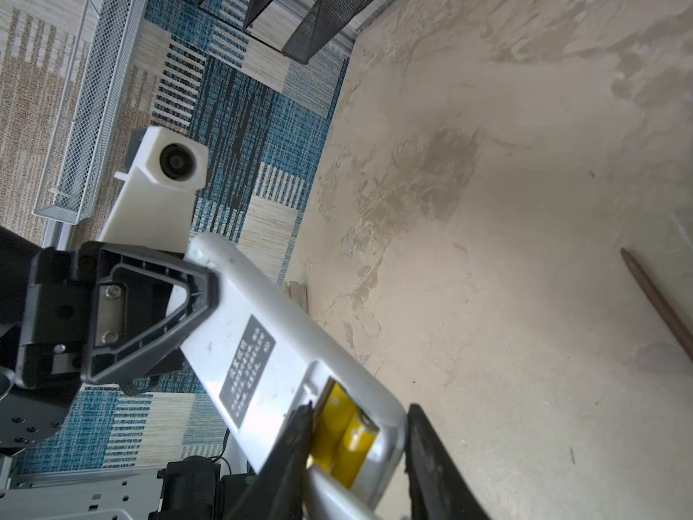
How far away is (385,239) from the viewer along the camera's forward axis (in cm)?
33.1

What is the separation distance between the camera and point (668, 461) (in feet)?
0.375

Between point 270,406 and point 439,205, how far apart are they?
21.6 cm

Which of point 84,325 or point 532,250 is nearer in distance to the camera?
point 84,325

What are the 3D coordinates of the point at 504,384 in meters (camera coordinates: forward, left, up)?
(0.179, -0.099, -0.072)

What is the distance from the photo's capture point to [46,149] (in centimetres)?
51.4

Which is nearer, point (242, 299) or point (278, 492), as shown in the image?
point (278, 492)

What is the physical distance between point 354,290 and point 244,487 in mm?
345

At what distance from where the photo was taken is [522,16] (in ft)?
0.743

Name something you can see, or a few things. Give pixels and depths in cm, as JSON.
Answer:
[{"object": "white remote control", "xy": [258, 342], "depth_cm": 11.1}]

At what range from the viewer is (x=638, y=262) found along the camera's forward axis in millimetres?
134

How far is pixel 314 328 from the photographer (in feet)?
0.348

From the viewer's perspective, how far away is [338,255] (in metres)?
0.430

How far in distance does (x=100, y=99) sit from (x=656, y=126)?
2.286 ft

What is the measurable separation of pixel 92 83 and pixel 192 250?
1.816 ft

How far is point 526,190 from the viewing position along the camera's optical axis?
0.634ft

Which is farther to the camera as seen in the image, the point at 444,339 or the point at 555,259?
the point at 444,339

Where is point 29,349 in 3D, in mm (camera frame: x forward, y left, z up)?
(146, 149, -39)
